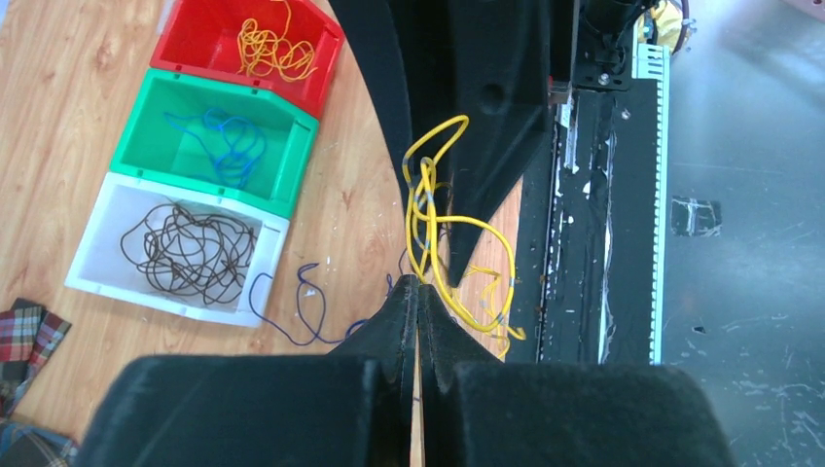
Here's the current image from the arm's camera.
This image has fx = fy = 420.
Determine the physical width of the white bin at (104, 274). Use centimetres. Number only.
11.8
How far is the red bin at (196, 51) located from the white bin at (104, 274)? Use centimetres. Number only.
27.8
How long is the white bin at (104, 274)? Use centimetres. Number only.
18.7
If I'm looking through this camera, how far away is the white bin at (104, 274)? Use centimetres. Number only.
42.6
